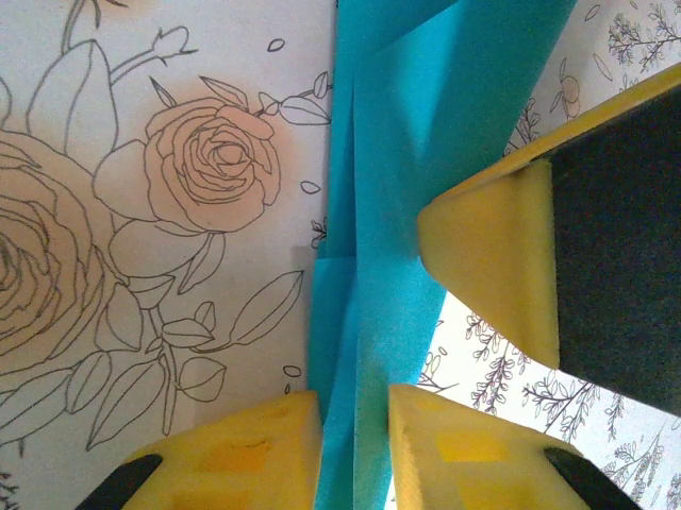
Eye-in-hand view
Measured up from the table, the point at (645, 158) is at 0.056 m.
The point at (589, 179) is 0.049 m above the table.
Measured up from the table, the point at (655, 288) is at 0.056 m.
